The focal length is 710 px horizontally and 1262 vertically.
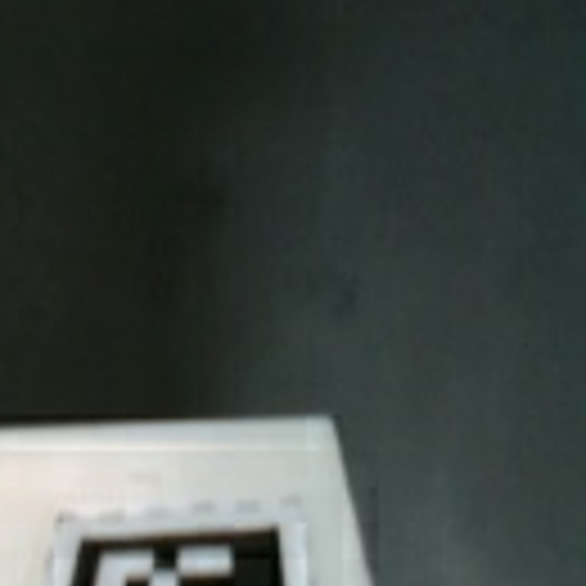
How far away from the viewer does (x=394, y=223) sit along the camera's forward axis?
0.135m

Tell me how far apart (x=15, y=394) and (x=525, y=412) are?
0.324 ft

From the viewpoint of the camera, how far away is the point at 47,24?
0.123 meters

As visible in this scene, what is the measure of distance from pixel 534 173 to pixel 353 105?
0.114 feet

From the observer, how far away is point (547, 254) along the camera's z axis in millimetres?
139

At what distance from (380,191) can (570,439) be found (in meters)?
0.048

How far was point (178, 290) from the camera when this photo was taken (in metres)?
0.132

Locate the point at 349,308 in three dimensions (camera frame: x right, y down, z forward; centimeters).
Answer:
(1.1, 0.2, 13.6)

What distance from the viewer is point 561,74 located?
135mm

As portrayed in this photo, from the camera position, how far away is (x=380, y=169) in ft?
0.438

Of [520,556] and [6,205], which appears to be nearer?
[6,205]

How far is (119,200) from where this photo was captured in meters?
0.129

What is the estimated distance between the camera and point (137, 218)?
0.130 meters

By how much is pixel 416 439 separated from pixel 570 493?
32 millimetres

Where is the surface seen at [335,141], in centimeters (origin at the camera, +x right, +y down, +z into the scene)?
(0.8, -1.6, 13.2)

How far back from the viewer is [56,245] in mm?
129

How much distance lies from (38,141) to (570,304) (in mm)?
101

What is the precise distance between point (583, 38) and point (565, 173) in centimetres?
1.4

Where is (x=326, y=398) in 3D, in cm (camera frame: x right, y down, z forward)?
(0.7, 1.2, 13.8)
